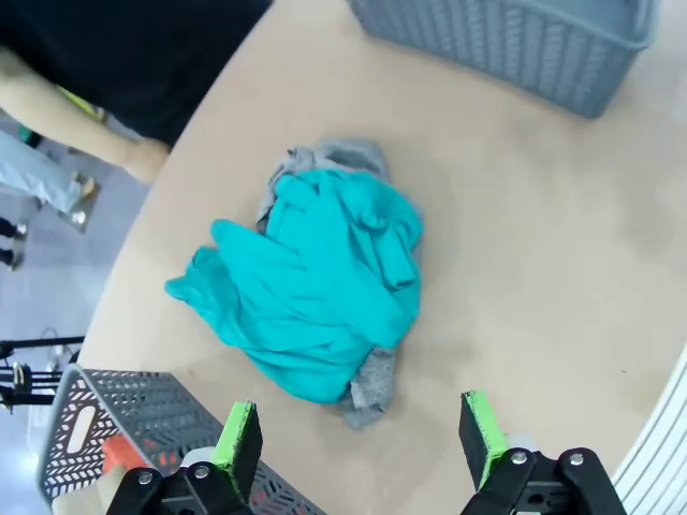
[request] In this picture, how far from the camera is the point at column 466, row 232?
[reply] I'd estimate 32.6 centimeters.
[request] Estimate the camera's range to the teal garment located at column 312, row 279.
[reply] Roughly 29.0 centimeters.
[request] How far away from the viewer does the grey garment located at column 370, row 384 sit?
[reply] I'd estimate 30.7 centimeters.
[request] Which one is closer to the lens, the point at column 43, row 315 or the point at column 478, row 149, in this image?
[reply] The point at column 478, row 149 is closer to the camera.
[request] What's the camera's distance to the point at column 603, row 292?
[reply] Somewhere near 28.4 centimeters.
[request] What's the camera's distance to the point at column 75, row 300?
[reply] Its depth is about 169.3 centimeters.
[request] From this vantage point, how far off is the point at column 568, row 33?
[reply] About 20.8 centimeters from the camera.
